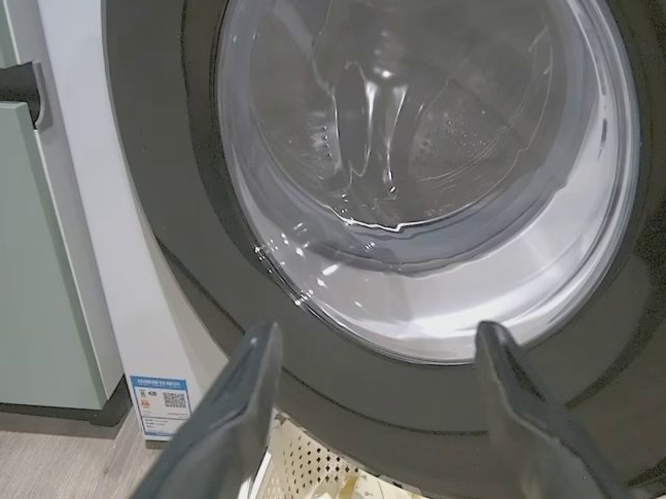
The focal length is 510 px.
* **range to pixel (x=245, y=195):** 47.5 cm
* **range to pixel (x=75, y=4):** 40.6 cm
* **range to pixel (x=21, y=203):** 50.6 cm
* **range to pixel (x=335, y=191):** 49.6 cm
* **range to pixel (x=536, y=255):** 50.4 cm
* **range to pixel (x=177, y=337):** 58.3 cm
